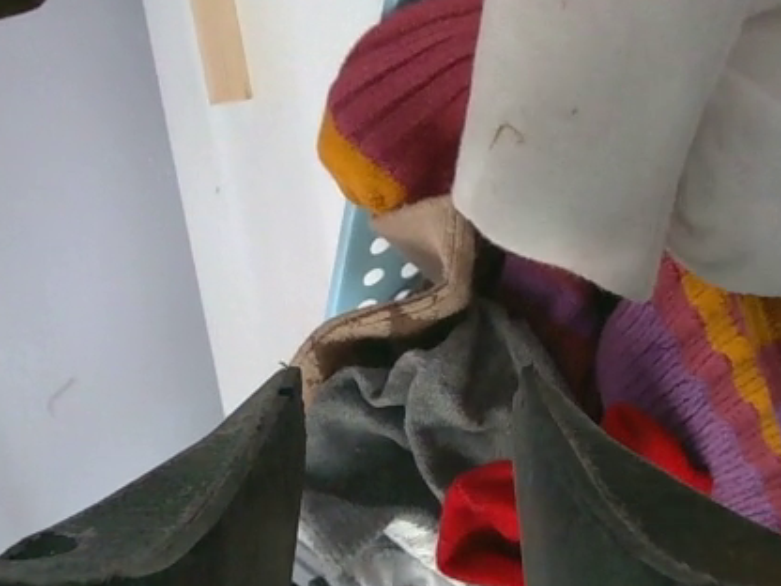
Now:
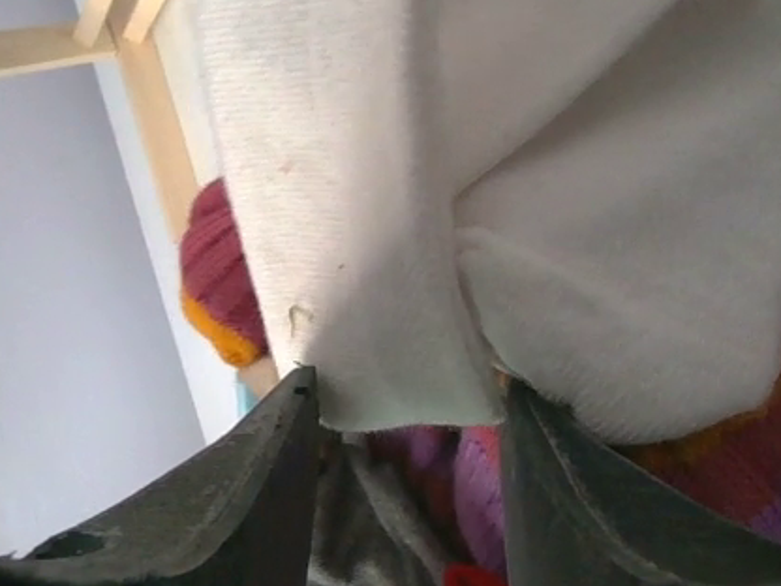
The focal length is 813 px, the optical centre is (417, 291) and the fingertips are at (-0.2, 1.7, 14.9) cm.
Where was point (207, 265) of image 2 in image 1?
[369, 100]
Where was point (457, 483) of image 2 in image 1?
[606, 337]
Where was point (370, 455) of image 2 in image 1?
[509, 311]
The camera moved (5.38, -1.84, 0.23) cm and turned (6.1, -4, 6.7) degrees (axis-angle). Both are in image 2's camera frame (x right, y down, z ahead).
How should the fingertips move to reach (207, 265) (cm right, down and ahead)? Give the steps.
In image 1: (369, 100)
Lens distortion: small
With the camera's turn undone = (369, 100) rotated by (-6.1, 4, -6.7) degrees = (410, 193)
Disparity in x = 410 - 207 = 203 px
Pixels from centre = 410 - 417 = -7 px
Depth = (focal length · move right - pixels from centre · move ahead) / disparity = (813 · 5.38 - (-7) · 0.23) / 203 = (4373.94 - (-1.61)) / 203 = 4375.55 / 203 = 21.6 cm
Right of the camera = (x - centre x) · depth / focal length = (207 - 417) · 21.6 / 813 = -5.6 cm
Down from the camera = (y - centre y) · depth / focal length = (265 - 291) · 21.6 / 813 = -0.7 cm
From the fingertips = (right, down, depth) - fingertips = (-5.6, -0.7, 21.6) - (-0.2, 1.7, 14.9) = (-5.4, -2.4, 6.7) cm
If I closed now, would that point be between the fingertips? no
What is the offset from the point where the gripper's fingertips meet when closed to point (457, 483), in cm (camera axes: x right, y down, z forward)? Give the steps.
In image 1: (606, 337)
Lens distortion: small
With the camera's turn undone = (606, 337) rotated by (-6.1, 4, -6.7) degrees = (679, 400)
Disparity in x = 679 - 457 = 222 px
Pixels from centre = 679 - 417 = 262 px
Depth = (focal length · move right - pixels from centre · move ahead) / disparity = (813 · 5.38 - 262 · 0.23) / 222 = (4373.94 - 60.26) / 222 = 4313.68 / 222 = 19.4 cm
Right of the camera = (x - centre x) · depth / focal length = (457 - 417) · 19.4 / 813 = 1.0 cm
Down from the camera = (y - centre y) · depth / focal length = (483 - 291) · 19.4 / 813 = 4.6 cm
From the fingertips = (right, down, depth) - fingertips = (1.0, 4.6, 19.4) - (-0.2, 1.7, 14.9) = (1.2, 2.9, 4.5) cm
If I closed now, would that point be between the fingertips? no
